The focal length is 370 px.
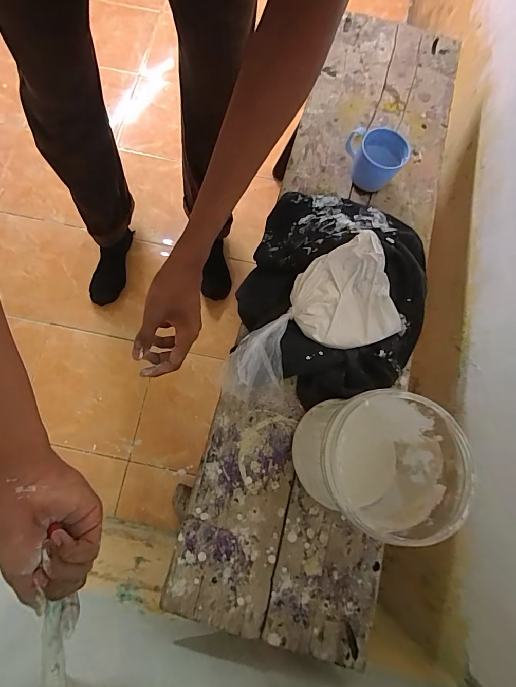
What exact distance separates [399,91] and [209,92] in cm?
37.9

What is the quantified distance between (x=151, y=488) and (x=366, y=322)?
0.67 m

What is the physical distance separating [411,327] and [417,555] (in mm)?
399

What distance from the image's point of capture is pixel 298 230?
54.6 cm

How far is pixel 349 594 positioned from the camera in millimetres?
488

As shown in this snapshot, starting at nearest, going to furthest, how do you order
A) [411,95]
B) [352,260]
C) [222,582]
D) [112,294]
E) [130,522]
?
[222,582]
[352,260]
[411,95]
[130,522]
[112,294]

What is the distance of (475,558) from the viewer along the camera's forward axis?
22.62 inches

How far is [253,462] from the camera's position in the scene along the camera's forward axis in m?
0.51

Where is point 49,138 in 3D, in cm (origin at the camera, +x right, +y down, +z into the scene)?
(-38.6, -38.0, 63.3)

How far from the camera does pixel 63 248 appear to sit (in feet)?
3.35

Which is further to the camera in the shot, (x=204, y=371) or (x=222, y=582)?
(x=204, y=371)

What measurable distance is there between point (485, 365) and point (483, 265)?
0.18 metres

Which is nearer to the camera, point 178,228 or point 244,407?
point 244,407

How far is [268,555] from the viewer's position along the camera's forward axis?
18.96 inches

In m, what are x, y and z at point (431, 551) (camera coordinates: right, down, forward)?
(0.278, 0.337, 0.654)

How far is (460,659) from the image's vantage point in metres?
0.55

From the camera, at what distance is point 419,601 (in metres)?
0.64

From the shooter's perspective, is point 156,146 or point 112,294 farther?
point 156,146

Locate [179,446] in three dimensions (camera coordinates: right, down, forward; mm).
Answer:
(-207, 261, 952)

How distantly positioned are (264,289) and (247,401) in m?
0.17

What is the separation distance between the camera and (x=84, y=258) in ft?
3.31

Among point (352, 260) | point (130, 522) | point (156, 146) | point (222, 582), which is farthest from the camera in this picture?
point (156, 146)

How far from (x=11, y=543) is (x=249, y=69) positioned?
1.428 feet
